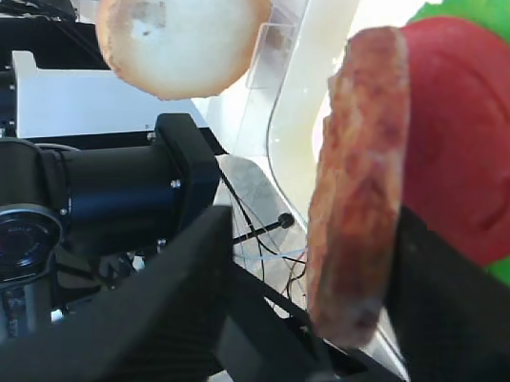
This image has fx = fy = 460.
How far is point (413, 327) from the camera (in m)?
0.101
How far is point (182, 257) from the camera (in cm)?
9.0
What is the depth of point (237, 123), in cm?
35.0
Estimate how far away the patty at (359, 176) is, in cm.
11.5
